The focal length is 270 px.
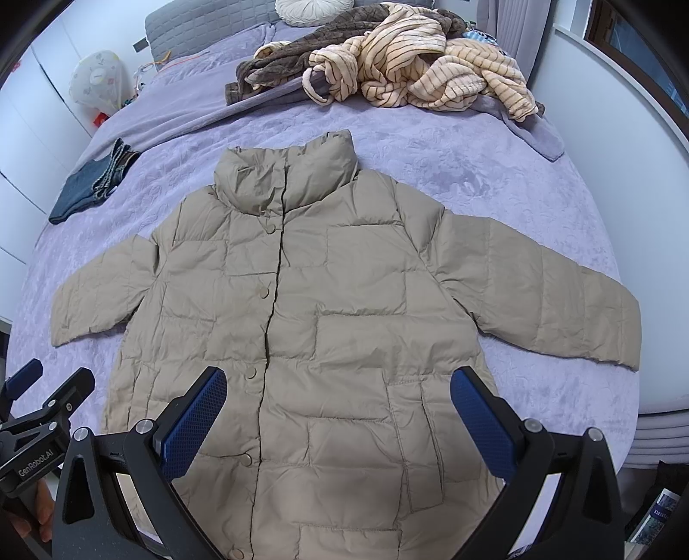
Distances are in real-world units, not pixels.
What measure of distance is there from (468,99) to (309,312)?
0.59m

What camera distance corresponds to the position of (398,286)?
30.7 cm

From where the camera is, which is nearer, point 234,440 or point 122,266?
point 234,440

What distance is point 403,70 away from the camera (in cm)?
42.0

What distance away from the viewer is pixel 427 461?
0.725ft

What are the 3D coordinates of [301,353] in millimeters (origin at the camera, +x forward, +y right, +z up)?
(291, -40, -67)

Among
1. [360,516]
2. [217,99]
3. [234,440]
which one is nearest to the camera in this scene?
[360,516]

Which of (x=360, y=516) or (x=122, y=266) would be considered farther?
(x=122, y=266)

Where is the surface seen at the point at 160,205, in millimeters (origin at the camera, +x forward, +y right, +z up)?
(445, -373, 185)

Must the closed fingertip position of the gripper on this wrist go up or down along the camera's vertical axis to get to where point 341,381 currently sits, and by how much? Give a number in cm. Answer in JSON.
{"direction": "down", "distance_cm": 5.7}

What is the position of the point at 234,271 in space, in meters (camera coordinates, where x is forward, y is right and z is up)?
(0.357, -0.147, 0.031)

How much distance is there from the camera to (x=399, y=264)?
0.32 meters

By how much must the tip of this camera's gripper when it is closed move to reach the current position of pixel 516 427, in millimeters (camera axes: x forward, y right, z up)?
(-68, 55, -6)

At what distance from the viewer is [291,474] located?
229 mm

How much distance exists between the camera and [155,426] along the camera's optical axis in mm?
63

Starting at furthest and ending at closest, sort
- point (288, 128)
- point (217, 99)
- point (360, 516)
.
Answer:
point (217, 99) > point (288, 128) > point (360, 516)

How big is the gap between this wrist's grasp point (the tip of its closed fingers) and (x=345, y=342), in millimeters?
157

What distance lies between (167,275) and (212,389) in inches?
13.93

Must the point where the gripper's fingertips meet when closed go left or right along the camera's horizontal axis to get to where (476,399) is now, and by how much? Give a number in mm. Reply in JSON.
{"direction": "right", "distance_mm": 50}

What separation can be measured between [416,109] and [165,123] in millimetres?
710

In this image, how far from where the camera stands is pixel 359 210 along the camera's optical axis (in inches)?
13.75

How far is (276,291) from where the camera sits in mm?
334

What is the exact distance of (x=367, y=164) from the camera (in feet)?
1.36

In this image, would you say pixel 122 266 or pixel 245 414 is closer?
pixel 245 414

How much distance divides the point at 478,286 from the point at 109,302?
1.928 feet

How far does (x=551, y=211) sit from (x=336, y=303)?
427 millimetres

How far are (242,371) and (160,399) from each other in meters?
0.14
